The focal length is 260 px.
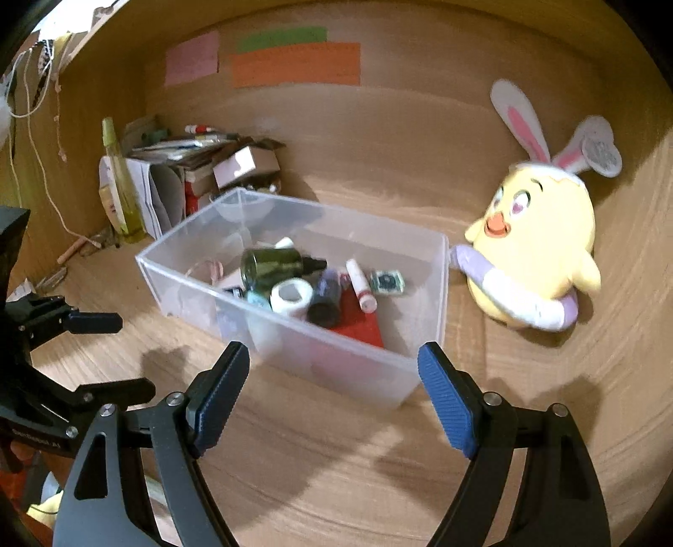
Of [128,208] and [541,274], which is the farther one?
[128,208]

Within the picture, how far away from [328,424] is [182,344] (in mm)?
155

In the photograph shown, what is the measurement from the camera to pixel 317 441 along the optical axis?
0.16 meters

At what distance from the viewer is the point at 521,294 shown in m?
0.17

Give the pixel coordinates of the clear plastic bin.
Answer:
[294,294]

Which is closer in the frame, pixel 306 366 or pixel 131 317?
pixel 306 366

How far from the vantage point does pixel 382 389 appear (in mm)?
165

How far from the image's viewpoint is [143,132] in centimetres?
34.3

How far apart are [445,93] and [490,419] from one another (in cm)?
33.5

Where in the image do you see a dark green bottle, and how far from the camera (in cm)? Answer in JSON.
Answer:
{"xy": [271, 267], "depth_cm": 24.0}

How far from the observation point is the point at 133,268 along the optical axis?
0.30m

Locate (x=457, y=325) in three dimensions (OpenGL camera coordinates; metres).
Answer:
(0.134, -0.049, -0.250)

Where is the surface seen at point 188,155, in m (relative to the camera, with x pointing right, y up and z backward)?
(-0.193, 0.165, -0.282)

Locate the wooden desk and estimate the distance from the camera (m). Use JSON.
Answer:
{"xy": [336, 463], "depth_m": 0.149}

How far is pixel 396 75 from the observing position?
0.24 meters

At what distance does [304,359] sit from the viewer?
0.574 ft

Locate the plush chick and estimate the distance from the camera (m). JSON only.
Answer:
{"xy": [534, 252], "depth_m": 0.174}

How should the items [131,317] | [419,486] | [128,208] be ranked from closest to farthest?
[419,486], [131,317], [128,208]

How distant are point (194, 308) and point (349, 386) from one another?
0.467 ft

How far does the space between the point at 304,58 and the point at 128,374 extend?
0.43 meters

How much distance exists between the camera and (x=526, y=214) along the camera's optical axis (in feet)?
0.59

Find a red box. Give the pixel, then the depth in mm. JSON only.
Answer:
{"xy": [358, 322], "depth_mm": 217}
